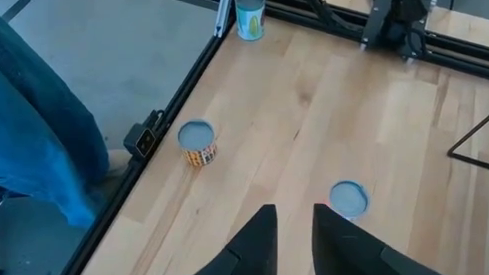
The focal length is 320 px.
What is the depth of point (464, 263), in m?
0.516
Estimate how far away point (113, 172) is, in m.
1.449
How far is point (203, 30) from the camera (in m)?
1.980
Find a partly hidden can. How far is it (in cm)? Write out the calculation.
Position in the image: (196, 135)
Endpoints: (189, 121), (208, 163)
Size in pixels = sqrt((208 - 189)^2 + (163 - 121)^2) = 46 px
Actual size ≈ 8.4 cm
Distance from the camera = focal length * actual size / size in pixels = 320 * 8.4 / 46 = 58.4 cm
